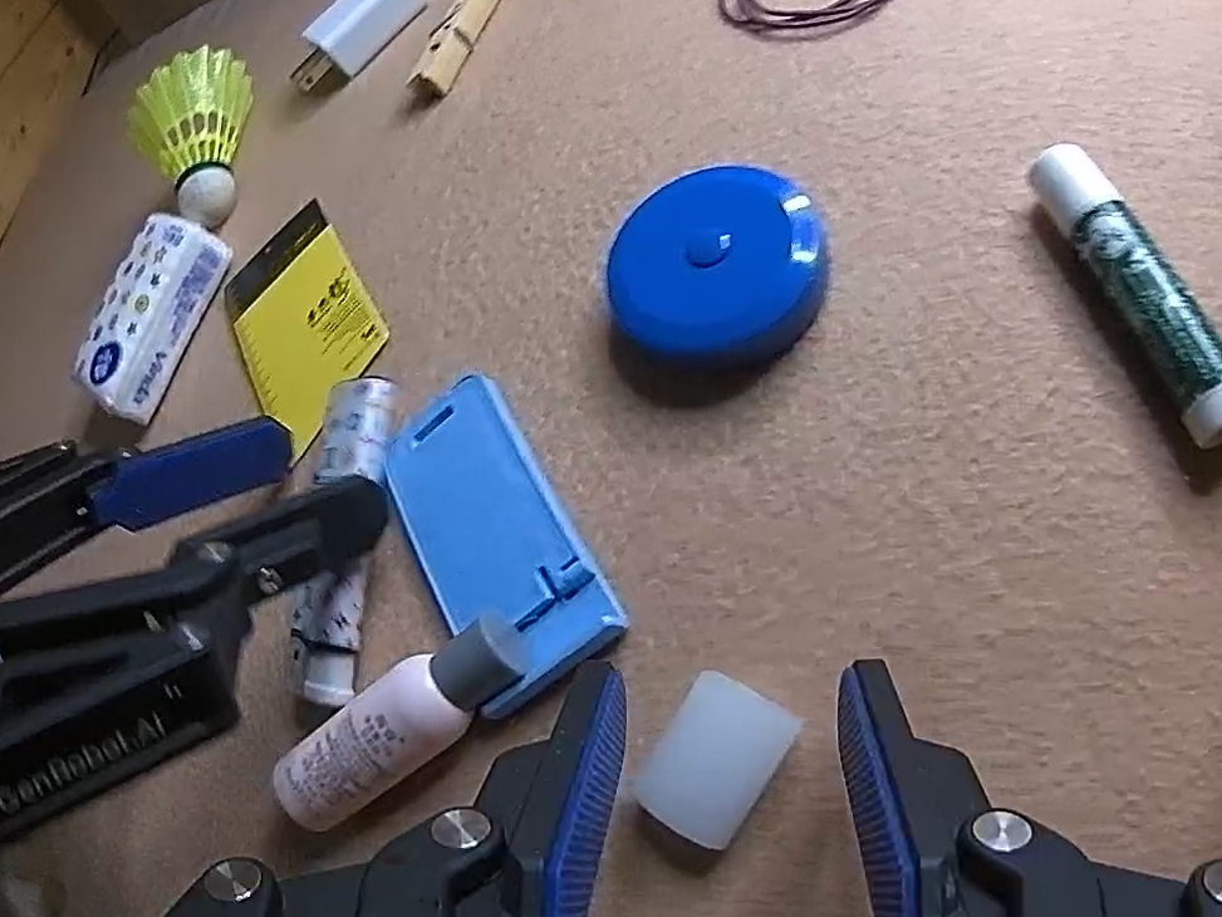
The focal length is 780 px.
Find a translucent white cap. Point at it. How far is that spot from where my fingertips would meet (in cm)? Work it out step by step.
Where the fingertips would meet: pixel (734, 698), depth ~ 12.9 cm
Translucent white cap: pixel (716, 759), depth ~ 13.6 cm
Ahead = object depth - fingertip depth = 13.6 - 12.9 = 0.7 cm
Right of the fingertips ~ -0.3 cm
Down from the fingertips ~ 1.4 cm
Total distance = sqrt(ahead**2 + right**2 + down**2) = sqrt(0.7**2 + (-0.3)**2 + 1.4**2) = 1.6 cm
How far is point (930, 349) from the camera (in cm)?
15.6
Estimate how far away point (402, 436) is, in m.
0.184
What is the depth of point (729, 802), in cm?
13.3
